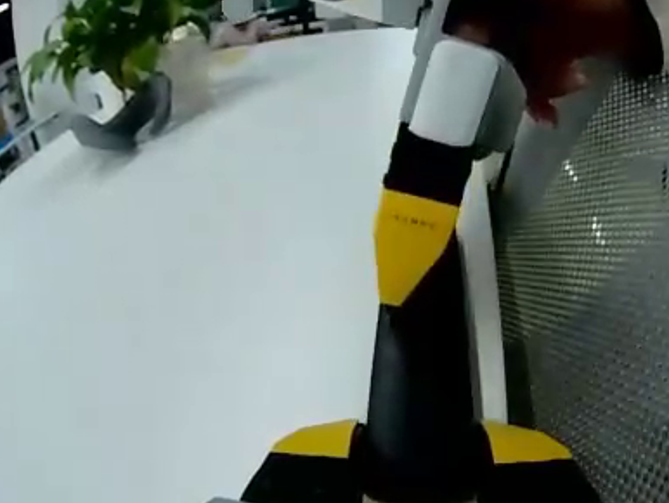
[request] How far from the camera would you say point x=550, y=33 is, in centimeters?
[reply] 10.1
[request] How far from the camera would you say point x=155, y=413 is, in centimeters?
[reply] 14.7
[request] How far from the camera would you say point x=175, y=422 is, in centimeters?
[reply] 14.2
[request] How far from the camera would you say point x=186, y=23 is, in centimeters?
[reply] 47.5
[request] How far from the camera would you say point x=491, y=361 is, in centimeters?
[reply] 13.3
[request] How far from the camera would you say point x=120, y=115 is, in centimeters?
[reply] 45.4
